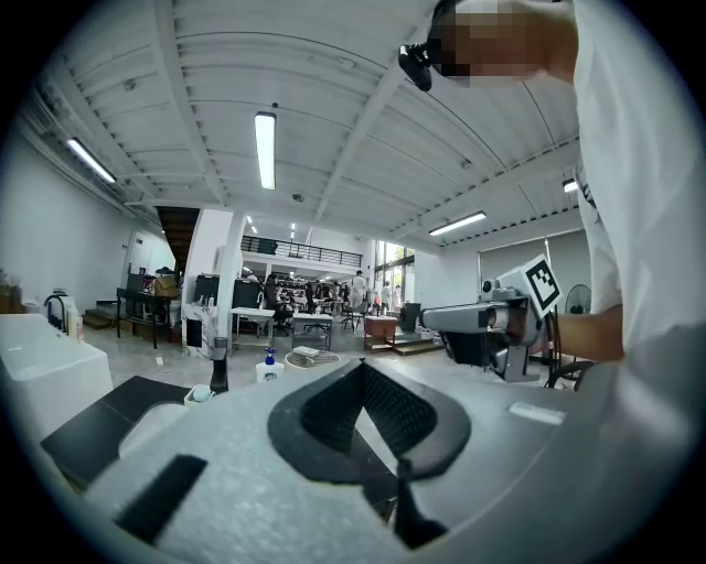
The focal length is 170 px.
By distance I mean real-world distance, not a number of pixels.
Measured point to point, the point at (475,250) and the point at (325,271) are 412.9 centimeters apart.
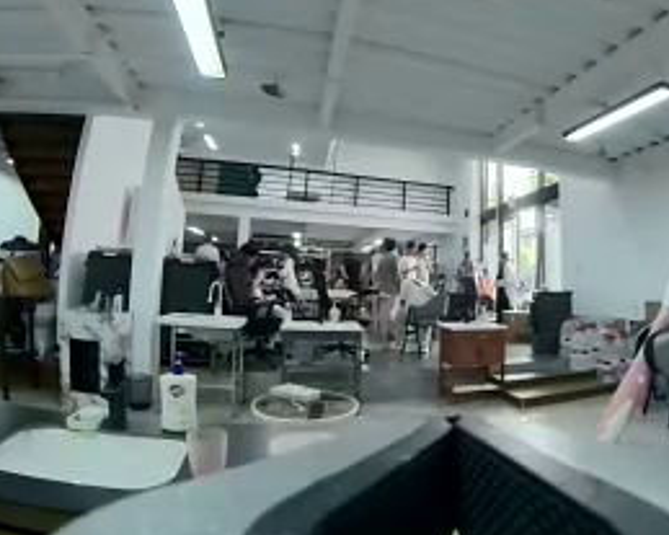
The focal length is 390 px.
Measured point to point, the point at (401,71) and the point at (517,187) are 274.7 centimeters apart.
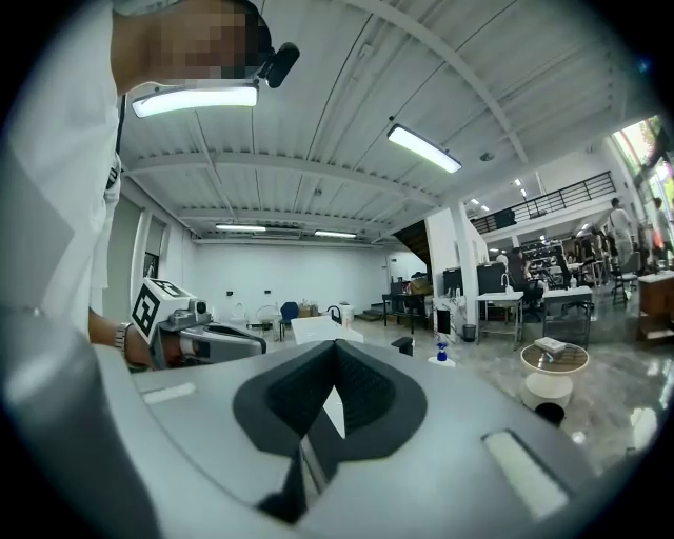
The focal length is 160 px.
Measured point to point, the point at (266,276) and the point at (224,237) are 179.1 centimeters apart.
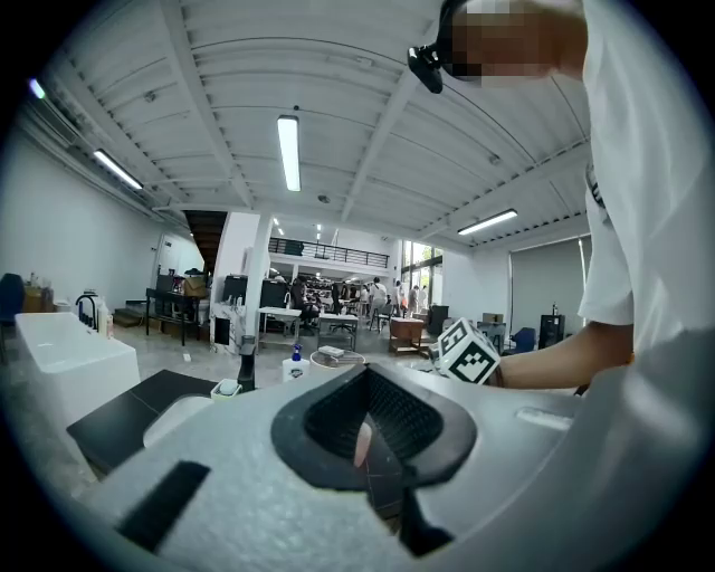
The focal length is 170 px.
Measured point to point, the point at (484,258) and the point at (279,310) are 510.4 centimeters apart.
